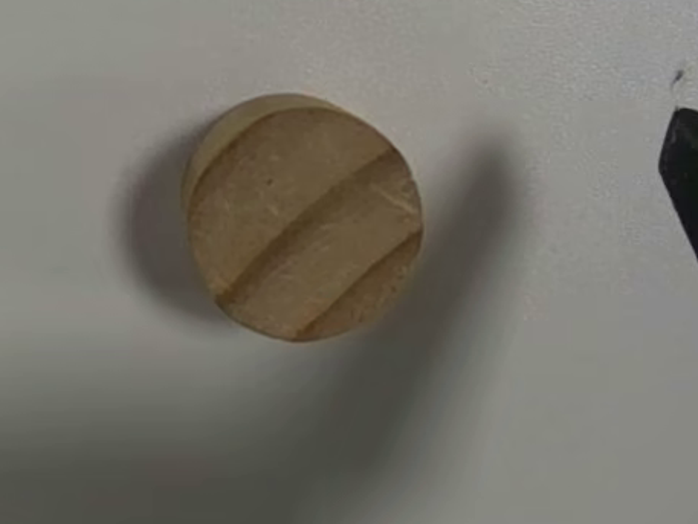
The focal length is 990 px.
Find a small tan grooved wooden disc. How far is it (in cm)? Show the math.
Location: (303, 219)
Opposite edges: (278, 95), (326, 337)
Span in pixels = √((326 - 278)² + (337 - 95)²) = 247 px
Actual span ≈ 3.3 cm
Distance from the camera = focal length · actual span / span in pixels = 990 · 3.3 / 247 = 13.2 cm
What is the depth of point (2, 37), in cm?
14.6
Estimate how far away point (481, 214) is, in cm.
15.5
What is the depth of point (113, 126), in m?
0.149
